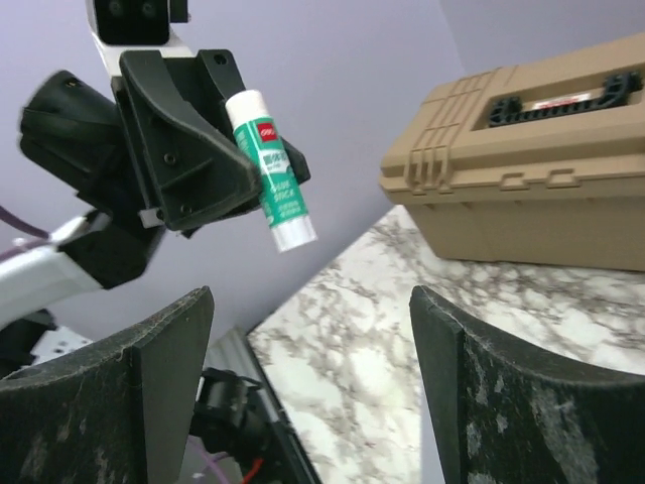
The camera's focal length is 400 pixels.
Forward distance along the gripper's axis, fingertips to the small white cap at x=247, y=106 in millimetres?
Approximately 75 mm.
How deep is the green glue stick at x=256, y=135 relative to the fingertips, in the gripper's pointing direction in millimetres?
Approximately 65 mm.
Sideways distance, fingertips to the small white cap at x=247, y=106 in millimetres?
28 mm to the left.
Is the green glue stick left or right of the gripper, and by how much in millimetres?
24 mm to the left.
